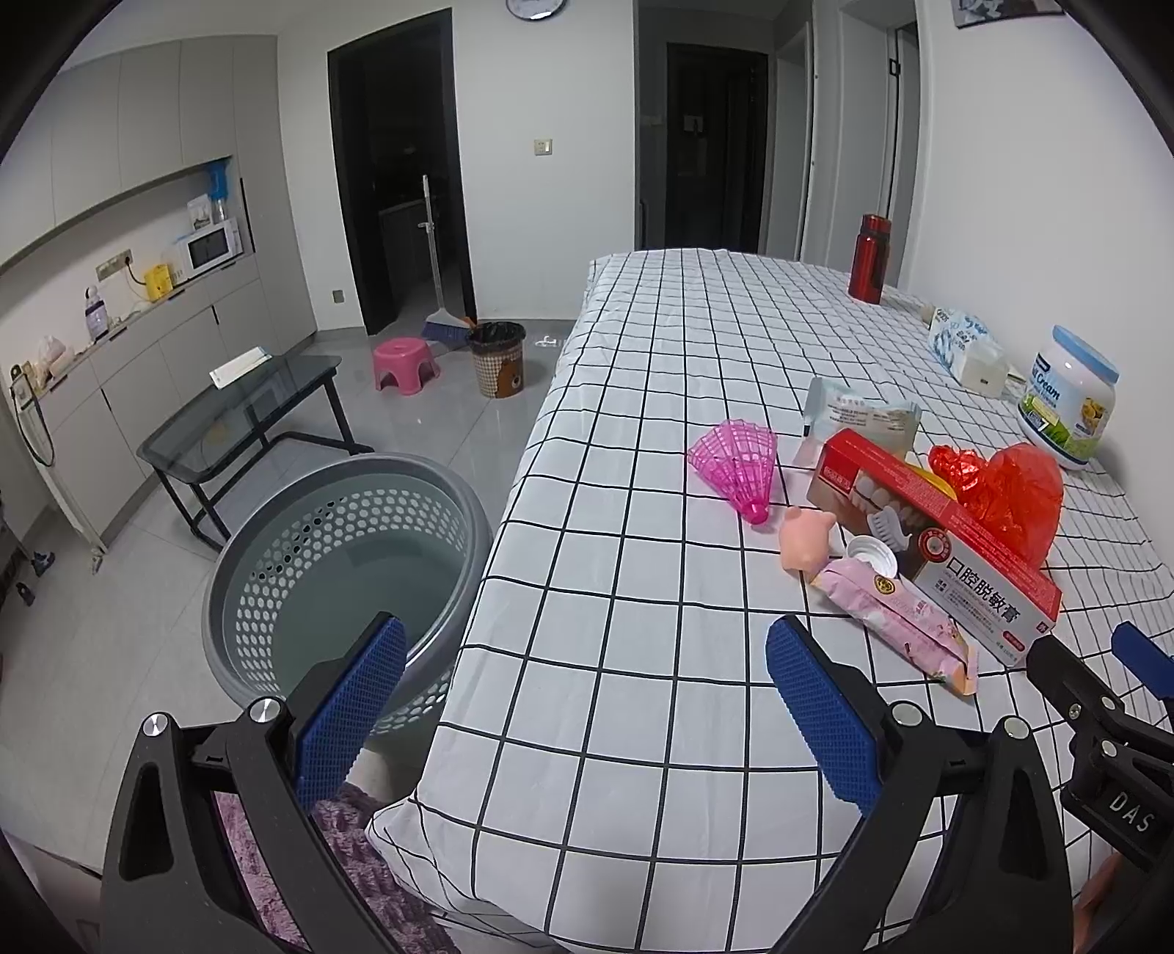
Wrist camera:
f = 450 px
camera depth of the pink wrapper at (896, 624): 20.5 centimetres
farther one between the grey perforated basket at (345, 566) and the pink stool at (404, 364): the pink stool
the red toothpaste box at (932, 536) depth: 22.1 centimetres
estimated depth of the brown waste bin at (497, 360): 176.2 centimetres
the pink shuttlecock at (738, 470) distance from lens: 29.5 centimetres
